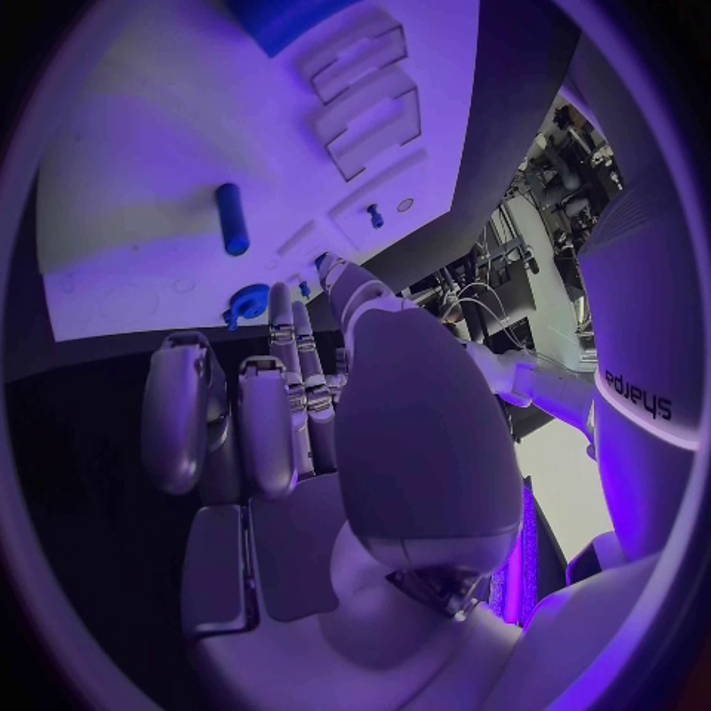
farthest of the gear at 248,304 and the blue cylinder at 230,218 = gear
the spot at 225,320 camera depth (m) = 0.25
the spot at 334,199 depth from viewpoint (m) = 0.17
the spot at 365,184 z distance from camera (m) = 0.17
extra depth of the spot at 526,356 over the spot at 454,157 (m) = 0.23
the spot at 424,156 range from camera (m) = 0.15
